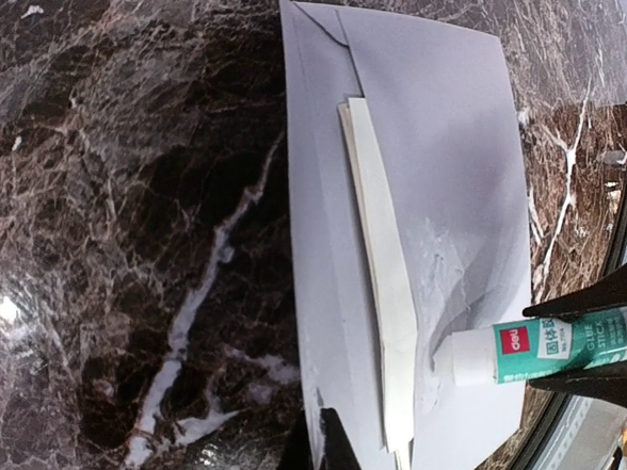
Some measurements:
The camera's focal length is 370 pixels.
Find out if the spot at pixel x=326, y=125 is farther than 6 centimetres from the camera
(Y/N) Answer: Y
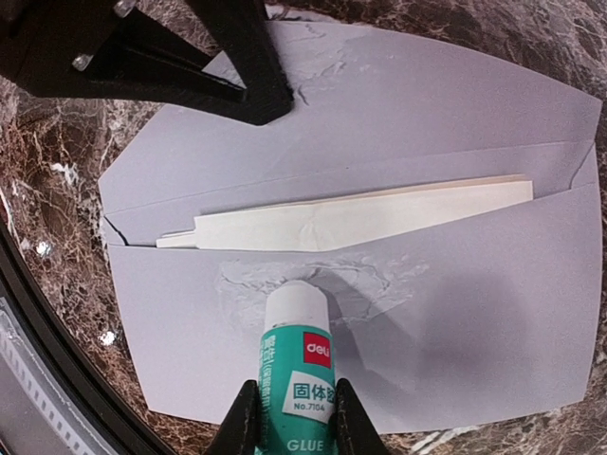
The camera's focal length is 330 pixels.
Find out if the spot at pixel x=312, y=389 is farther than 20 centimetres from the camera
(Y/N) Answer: N
